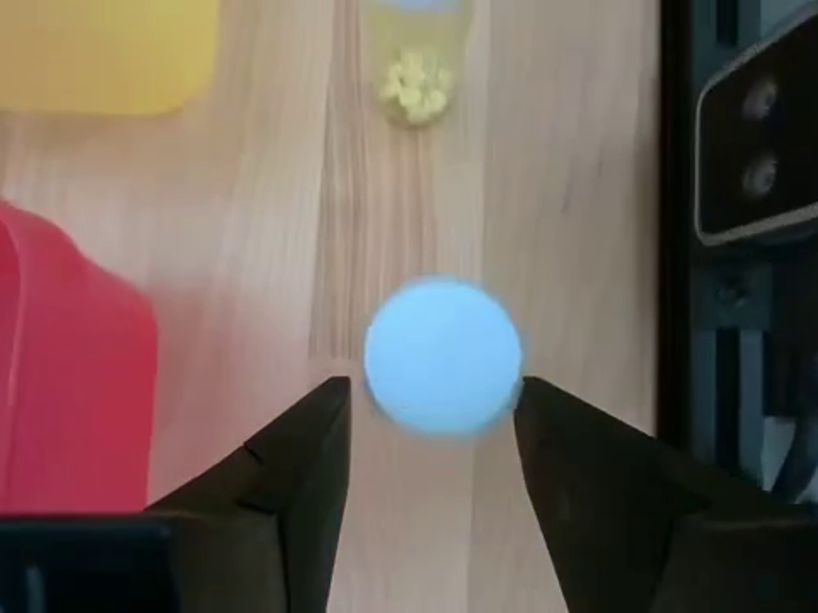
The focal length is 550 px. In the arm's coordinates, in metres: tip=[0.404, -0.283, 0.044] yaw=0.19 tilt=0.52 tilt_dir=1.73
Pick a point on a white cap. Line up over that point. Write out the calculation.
White cap: at (440, 343)
Where the gripper would land: (430, 409)
Offset right in the image ~ 0.001 m
Offset up in the image ~ 0.012 m
Image right, in the arm's axes = (cos(yaw), sin(yaw)) = (cos(0.19), sin(0.19)) = (0.982, 0.189)
Image up, in the arm's axes = (-sin(yaw), cos(yaw)) = (-0.189, 0.982)
Move = offset right * image right + offset up * image up = 0.001 * (0.982, 0.189) + 0.012 * (-0.189, 0.982) = (-0.001, 0.012) m
Goal = tip + move = (0.404, -0.283) + (-0.001, 0.012) = (0.403, -0.271) m
Distance to move = sqrt((-0.001)**2 + 0.012**2) = 0.012 m
Lined up before the move (within 0.02 m)? 0.012 < 0.02, so yes
